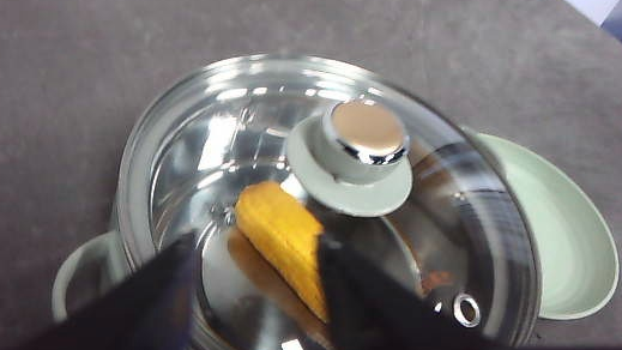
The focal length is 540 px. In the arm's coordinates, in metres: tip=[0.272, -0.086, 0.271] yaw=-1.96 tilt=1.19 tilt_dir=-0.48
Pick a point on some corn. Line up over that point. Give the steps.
Corn: pixel (284, 231)
Spot straight below the gripper: below the image
Gap right in the image ≈ 0.052 m
Gap up in the image ≈ 0.135 m
Image right, in the arm's axes = (cos(yaw), sin(yaw)) = (cos(-1.96), sin(-1.96)) = (-0.379, -0.925)
Image up, in the arm's axes = (-sin(yaw), cos(yaw)) = (0.925, -0.379)
Move = gap right × image right + gap up × image up = 0.052 × (-0.379, -0.925) + 0.135 × (0.925, -0.379) = (0.105, -0.099) m
Target = tip + move = (0.272, -0.086) + (0.105, -0.099) = (0.377, -0.185) m
Length of the move = √(0.105² + (-0.099)²) = 0.144 m
Lined up before moving (within 0.02 m)? 0.144 ≥ 0.02, so no
